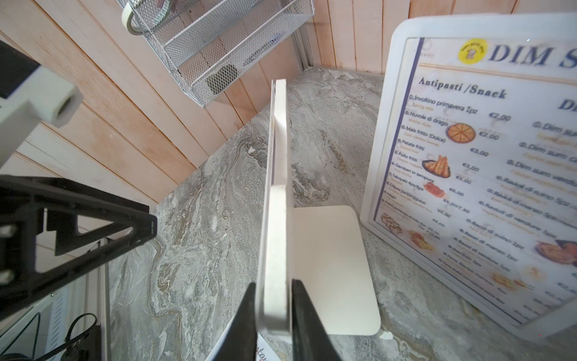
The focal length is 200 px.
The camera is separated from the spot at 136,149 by 47.5 cm.
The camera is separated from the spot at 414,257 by 23.5 cm.
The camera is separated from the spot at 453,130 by 14.8 cm.
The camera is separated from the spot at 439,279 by 22.0 cm.
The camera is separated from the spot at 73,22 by 34.5 cm.
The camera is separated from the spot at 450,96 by 14.0 cm.
